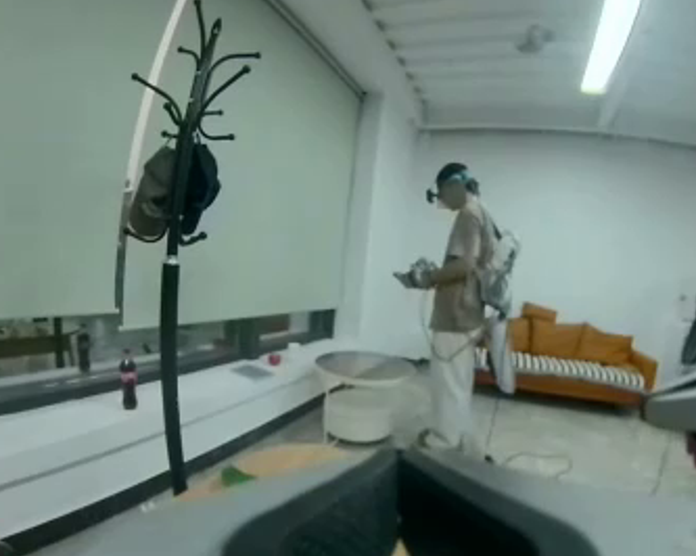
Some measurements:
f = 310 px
For this image, determine the depth of the tabletop @ (272, 462). Answer in meters. Leave out the unit.
0.79
For this image, determine the depth of the surface at (370, 287). Answer in meters. Leave out the unit.
2.70
For this image, determine the depth of the surface at (249, 103). Answer in meters. Leave out the unit.
1.59
